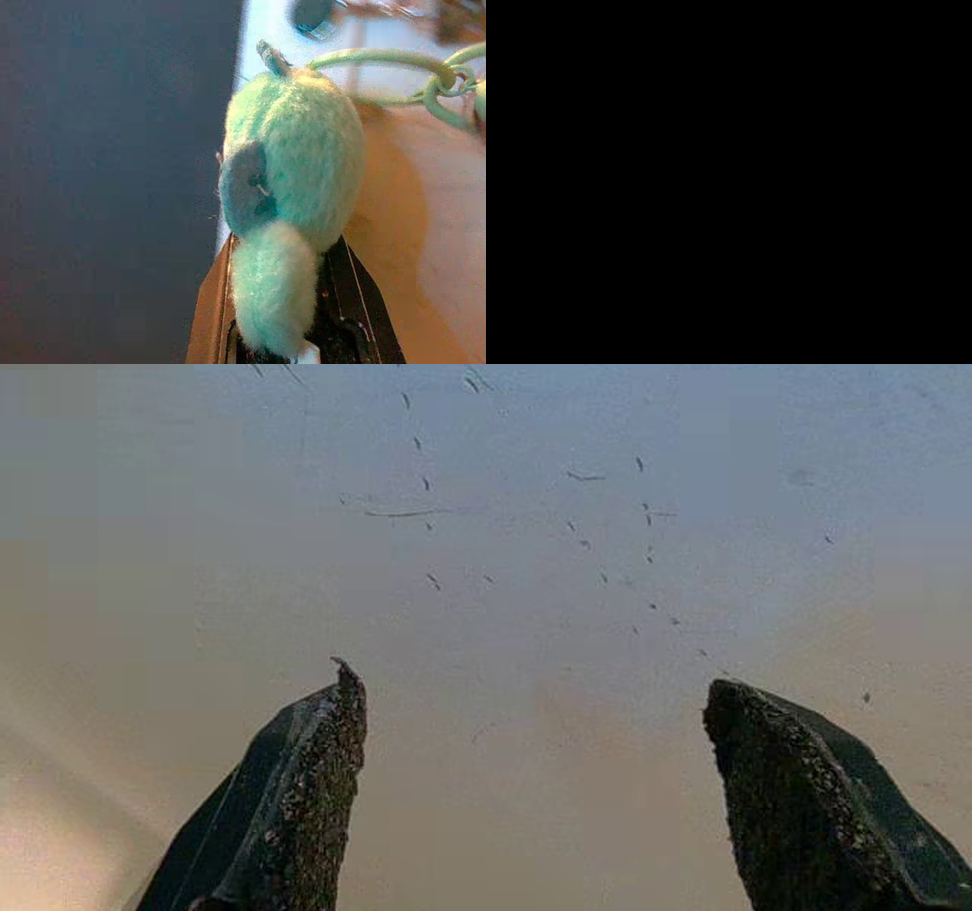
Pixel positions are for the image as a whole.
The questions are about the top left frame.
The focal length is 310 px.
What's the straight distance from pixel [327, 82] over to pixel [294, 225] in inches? ~1.5 inches.
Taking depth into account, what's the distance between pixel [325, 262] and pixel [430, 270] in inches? ~1.5 inches.
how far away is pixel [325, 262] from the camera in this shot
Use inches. ~3.0 inches.
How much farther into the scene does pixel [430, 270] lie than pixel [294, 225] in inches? ~0.9 inches.
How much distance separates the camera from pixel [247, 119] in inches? ~2.8 inches.
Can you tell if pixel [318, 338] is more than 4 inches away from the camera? No.
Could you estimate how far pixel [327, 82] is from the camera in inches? ~3.1 inches.
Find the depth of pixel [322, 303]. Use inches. ~2.6 inches.
